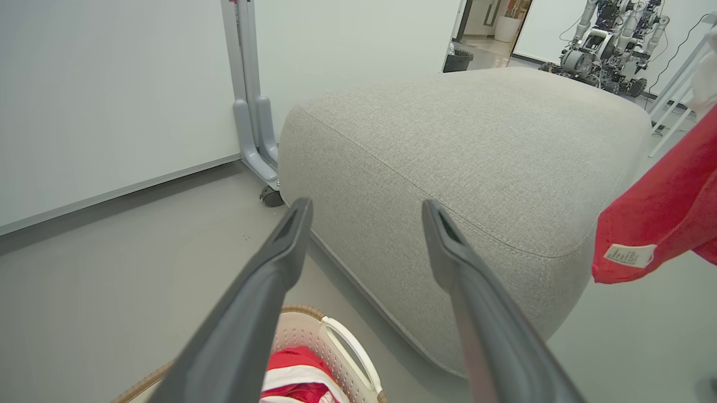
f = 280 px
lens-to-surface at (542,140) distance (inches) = 17
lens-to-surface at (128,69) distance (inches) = 21
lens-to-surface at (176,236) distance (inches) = 25
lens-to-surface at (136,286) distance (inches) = 21
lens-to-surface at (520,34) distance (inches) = 141
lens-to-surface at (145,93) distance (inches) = 23
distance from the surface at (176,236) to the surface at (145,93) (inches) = 13
